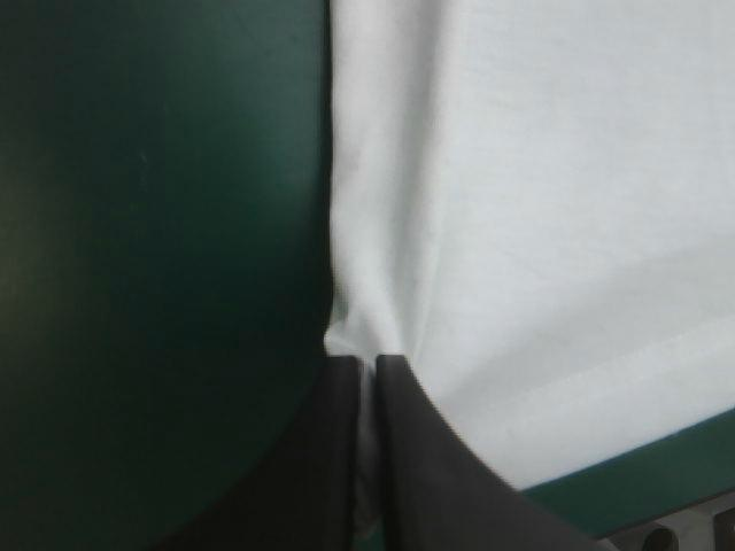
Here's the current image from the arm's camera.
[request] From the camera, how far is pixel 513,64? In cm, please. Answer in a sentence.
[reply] The distance from the camera to pixel 513,64 is 16.9 centimetres.
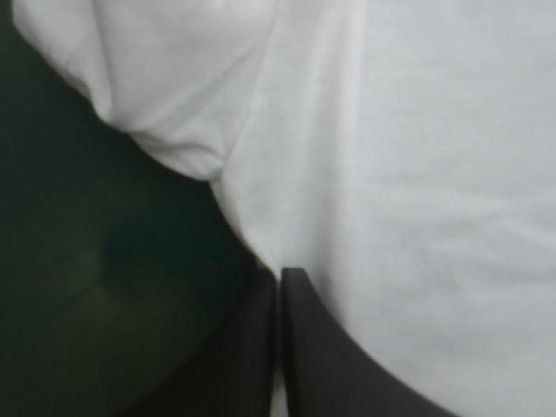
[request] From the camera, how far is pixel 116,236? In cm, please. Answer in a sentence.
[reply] The distance from the camera to pixel 116,236 is 12.2 centimetres.
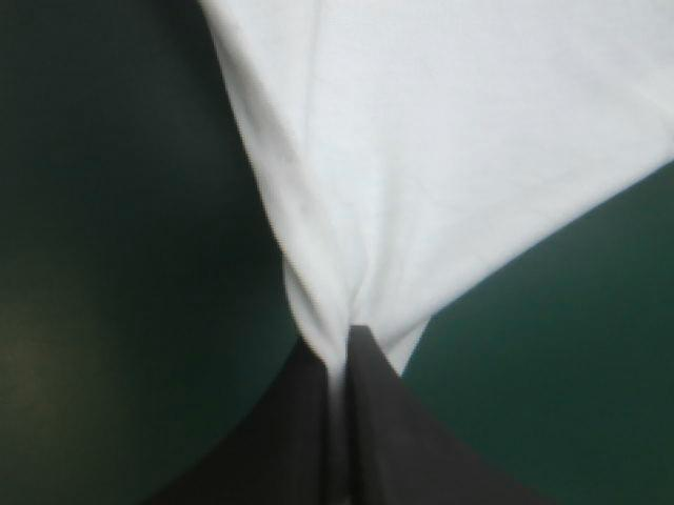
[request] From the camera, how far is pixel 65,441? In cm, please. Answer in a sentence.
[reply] The distance from the camera to pixel 65,441 is 21.8 centimetres.
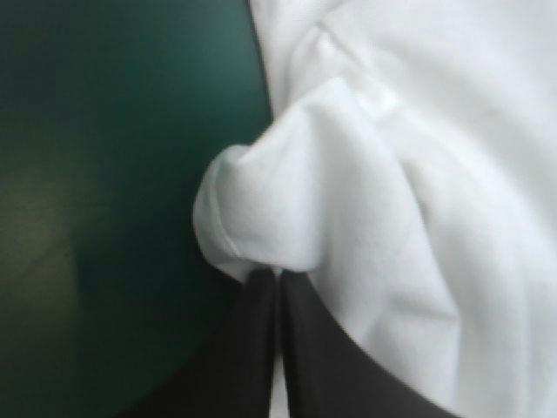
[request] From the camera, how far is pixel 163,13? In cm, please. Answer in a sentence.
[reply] The distance from the camera to pixel 163,13 is 11.5 centimetres.
